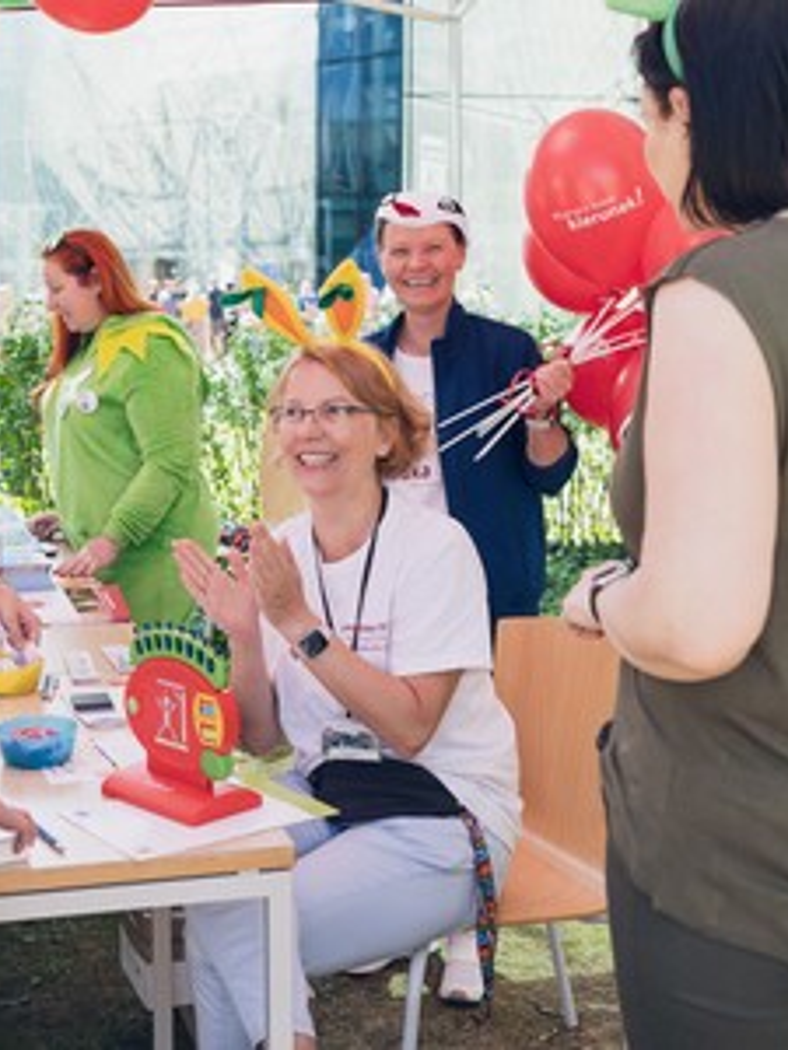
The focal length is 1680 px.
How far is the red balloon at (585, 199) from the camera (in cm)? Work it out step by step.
Opposite edges: (606, 108), (606, 290)
Real span ≈ 36.7 cm
Apparent span = 290 − 108 = 182 px
Distance = focal length × real span / apparent span = 1680 × 36.7 / 182 = 338.8 cm
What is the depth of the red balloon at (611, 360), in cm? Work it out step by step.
Opposite edges: (620, 295), (597, 428)
Real span ≈ 27.7 cm
Apparent span = √((620 − 597)² + (428 − 295)²) = 135 px
Distance = focal length × real span / apparent span = 1680 × 27.7 / 135 = 344.7 cm
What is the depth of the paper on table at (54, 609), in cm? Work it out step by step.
Opposite edges: (21, 592), (85, 619)
Real span ≈ 14.5 cm
Apparent span = √((85 − 21)² + (619 − 592)²) = 69 px
Distance = focal length × real span / apparent span = 1680 × 14.5 / 69 = 353.0 cm
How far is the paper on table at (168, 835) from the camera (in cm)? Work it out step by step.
Opposite edges: (62, 818), (312, 818)
Real span ≈ 32.6 cm
Apparent span = 312 − 62 = 250 px
Distance = focal length × real span / apparent span = 1680 × 32.6 / 250 = 219.1 cm
